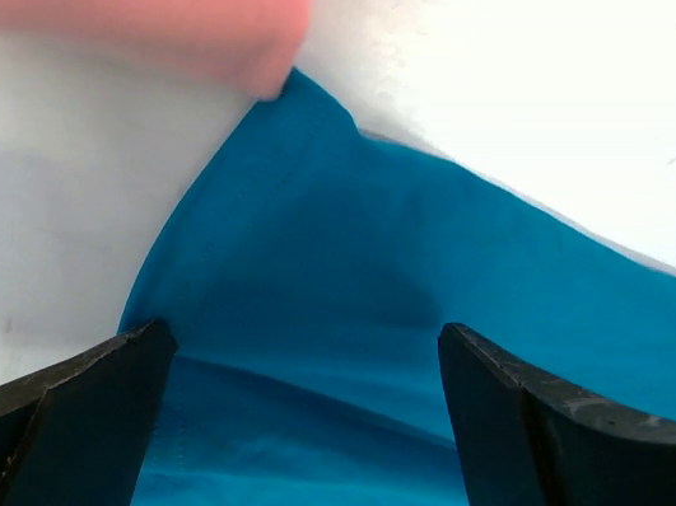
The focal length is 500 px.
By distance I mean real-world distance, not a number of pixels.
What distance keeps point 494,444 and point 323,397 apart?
0.07m

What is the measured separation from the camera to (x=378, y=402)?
163 mm

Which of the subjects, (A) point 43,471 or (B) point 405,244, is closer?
(A) point 43,471

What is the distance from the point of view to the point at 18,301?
0.462 ft

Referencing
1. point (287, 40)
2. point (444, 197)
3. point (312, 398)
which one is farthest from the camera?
point (312, 398)

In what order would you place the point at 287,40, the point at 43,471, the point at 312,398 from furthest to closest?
1. the point at 312,398
2. the point at 287,40
3. the point at 43,471

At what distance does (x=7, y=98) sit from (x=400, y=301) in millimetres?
116

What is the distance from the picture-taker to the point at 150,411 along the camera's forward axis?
13.2 cm

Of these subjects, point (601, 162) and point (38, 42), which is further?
point (601, 162)

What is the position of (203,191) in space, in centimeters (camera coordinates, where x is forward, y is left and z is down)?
(13.1, 3.5, -1.6)

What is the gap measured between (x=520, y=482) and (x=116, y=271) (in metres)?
0.12

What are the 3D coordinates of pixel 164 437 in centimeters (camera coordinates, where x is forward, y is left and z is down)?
(15.7, 5.6, 6.0)

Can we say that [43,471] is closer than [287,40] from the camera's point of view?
Yes

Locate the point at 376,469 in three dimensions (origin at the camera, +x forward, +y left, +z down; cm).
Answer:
(17.0, -1.3, 7.5)

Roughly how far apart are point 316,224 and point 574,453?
0.277ft

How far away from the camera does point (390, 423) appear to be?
16.9 centimetres

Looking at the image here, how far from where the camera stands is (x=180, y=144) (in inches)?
5.13

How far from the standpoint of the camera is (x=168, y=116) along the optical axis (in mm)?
128

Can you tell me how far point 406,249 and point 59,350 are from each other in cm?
10.9

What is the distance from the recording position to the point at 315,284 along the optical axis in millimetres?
141

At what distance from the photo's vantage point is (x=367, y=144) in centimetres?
12.9

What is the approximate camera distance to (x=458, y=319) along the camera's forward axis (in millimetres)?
153

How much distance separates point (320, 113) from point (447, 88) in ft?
0.11
